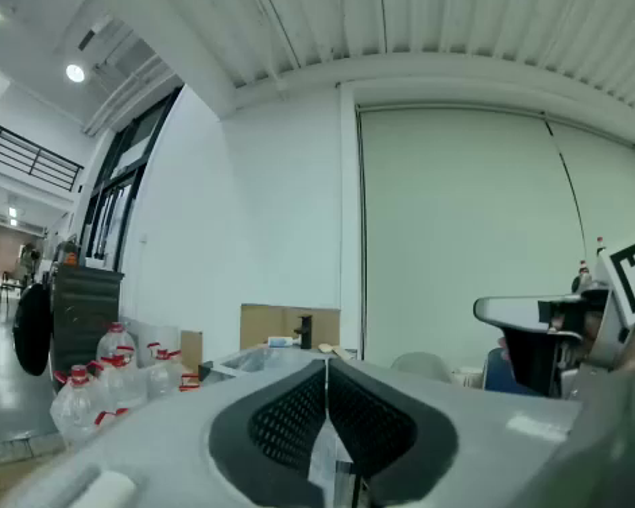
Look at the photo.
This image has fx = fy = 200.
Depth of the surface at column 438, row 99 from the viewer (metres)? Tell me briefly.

Around 1.27 meters.

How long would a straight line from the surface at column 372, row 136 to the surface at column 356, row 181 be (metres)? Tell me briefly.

Somewhere around 0.58 meters.

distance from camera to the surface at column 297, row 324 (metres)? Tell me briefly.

1.06 meters from the camera.

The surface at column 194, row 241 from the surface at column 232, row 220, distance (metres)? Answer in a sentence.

It comes to 0.38 meters.

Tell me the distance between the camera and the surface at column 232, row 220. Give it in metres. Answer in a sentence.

I'd say 1.38 meters.

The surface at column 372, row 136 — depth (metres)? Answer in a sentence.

I'd say 1.42 meters.

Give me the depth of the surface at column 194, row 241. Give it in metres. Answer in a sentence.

The camera is 1.45 meters from the surface at column 194, row 241.

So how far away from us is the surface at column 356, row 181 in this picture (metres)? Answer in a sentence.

Its depth is about 1.15 meters.

